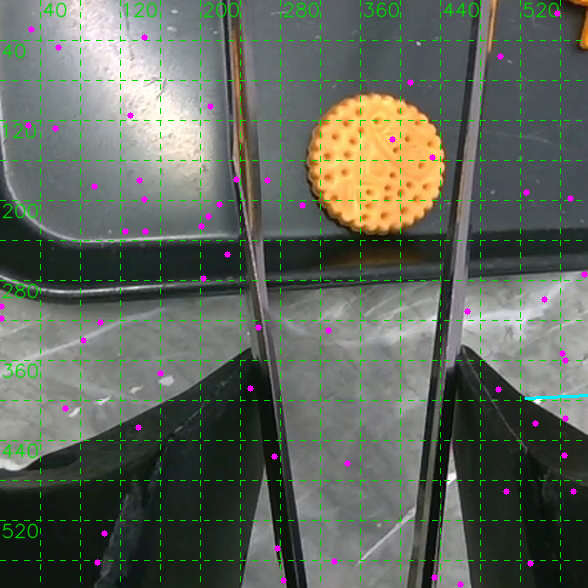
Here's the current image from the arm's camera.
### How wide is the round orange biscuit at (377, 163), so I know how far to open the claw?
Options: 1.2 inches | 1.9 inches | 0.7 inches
1.9 inches

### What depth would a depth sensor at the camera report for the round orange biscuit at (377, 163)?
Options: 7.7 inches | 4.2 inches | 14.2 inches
7.7 inches

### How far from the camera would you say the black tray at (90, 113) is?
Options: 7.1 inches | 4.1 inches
7.1 inches

